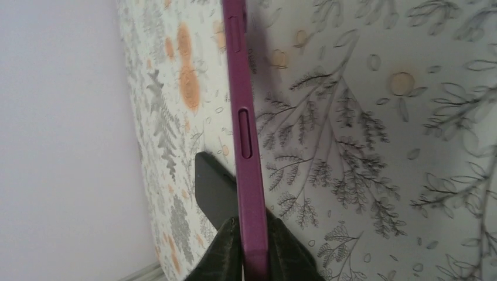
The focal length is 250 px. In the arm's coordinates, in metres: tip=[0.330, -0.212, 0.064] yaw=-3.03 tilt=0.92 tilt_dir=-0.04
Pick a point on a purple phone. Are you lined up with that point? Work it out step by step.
Purple phone: pixel (251, 203)
Where the gripper would land, going straight down: (345, 185)
Gap right in the image ≈ 0.009 m (measured in the arm's xy plane; from this camera angle, the point appears left of the landing spot)
Gap up in the image ≈ 0.020 m (measured in the arm's xy plane; from this camera angle, the point appears below the landing spot)
Image right, in the arm's axes = (cos(yaw), sin(yaw)) = (cos(-3.03), sin(-3.03)) = (-0.994, -0.111)
Image up, in the arm's axes = (-sin(yaw), cos(yaw)) = (0.111, -0.994)
Move = gap right · image right + gap up · image up = 0.009 · (-0.994, -0.111) + 0.020 · (0.111, -0.994) = (-0.007, -0.021) m
Goal = tip + move = (0.330, -0.212) + (-0.007, -0.021) = (0.323, -0.233) m
Length of the move = √((-0.007)² + (-0.021)²) = 0.022 m
Lined up (within 0.02 m)? 0.022 ≥ 0.02, so no
